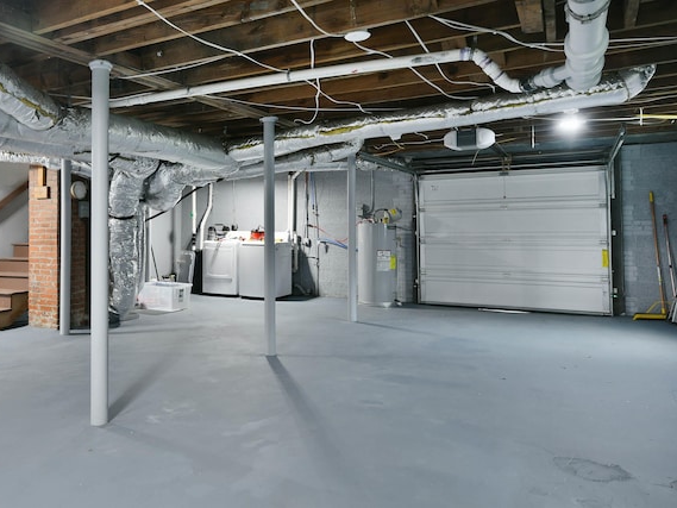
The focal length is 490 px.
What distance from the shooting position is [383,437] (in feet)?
8.47

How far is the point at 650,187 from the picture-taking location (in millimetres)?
6254

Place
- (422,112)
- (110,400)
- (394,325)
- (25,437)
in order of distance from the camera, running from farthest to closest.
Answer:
(394,325) > (422,112) > (110,400) > (25,437)

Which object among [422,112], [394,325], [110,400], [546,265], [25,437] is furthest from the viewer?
[546,265]

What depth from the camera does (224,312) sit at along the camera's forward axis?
6.64m

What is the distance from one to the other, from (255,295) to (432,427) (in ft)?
18.1

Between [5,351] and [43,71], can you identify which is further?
[5,351]

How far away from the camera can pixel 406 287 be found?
766 cm

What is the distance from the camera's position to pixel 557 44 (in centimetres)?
287

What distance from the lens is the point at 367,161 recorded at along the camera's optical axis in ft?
20.1

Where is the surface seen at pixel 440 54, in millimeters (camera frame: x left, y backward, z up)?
(-567, -2765, 1111)

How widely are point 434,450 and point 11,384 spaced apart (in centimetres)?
291

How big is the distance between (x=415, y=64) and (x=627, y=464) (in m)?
2.28

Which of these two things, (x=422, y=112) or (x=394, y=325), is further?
(x=394, y=325)

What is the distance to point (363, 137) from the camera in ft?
14.2

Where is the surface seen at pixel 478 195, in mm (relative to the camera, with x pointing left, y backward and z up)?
(-1988, -7073, 827)

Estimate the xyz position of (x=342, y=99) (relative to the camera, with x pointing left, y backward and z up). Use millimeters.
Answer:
(-28, -4096, 1279)

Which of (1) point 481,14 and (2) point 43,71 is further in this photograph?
(2) point 43,71

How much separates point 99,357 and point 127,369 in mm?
1167

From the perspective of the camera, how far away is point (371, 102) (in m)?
4.16

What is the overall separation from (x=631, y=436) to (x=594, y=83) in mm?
2002

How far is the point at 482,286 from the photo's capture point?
7.04m

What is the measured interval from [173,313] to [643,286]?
605 cm
